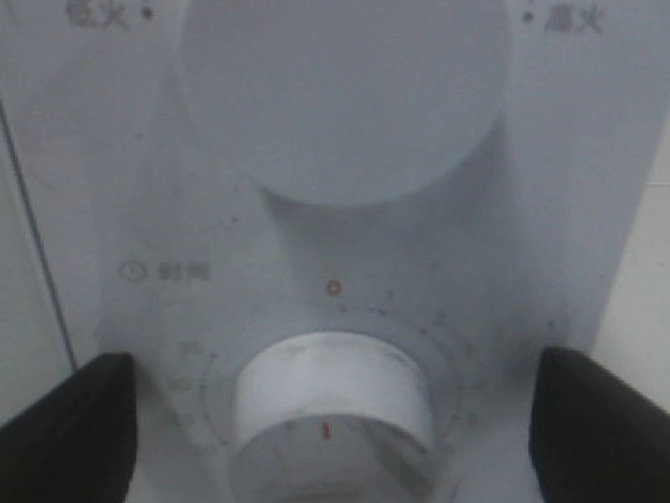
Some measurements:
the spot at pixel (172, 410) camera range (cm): 13.0
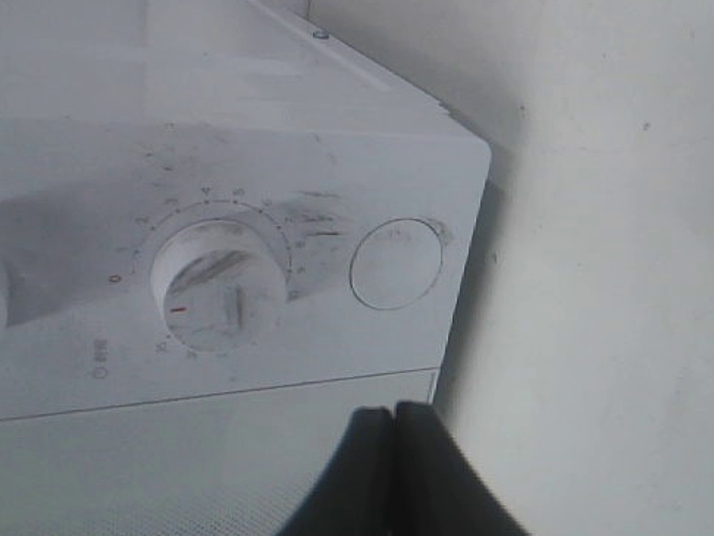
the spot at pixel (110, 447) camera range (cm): 24.4
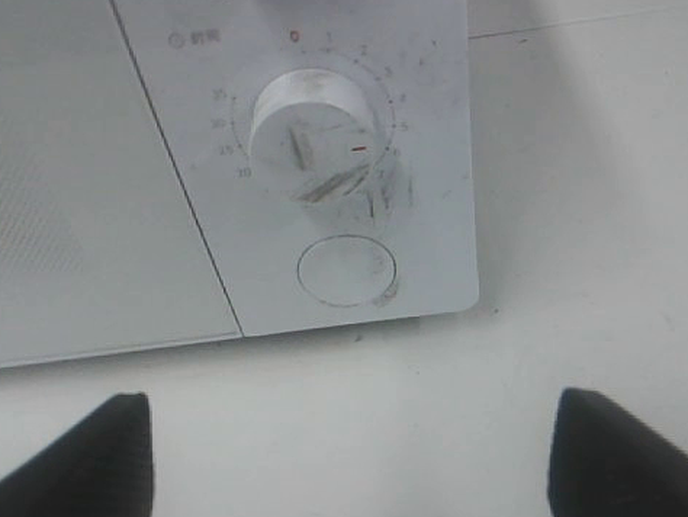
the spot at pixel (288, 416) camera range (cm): 27.8
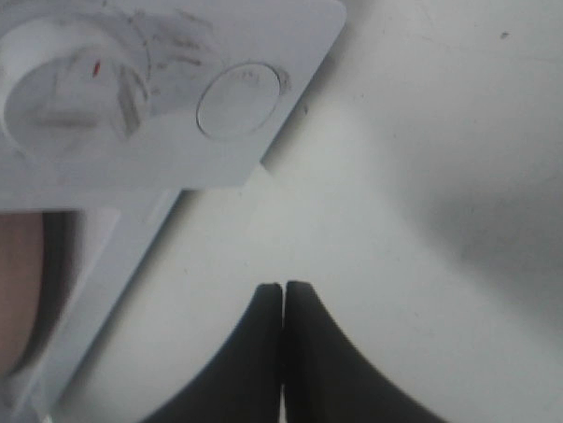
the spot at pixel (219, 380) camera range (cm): 7.5
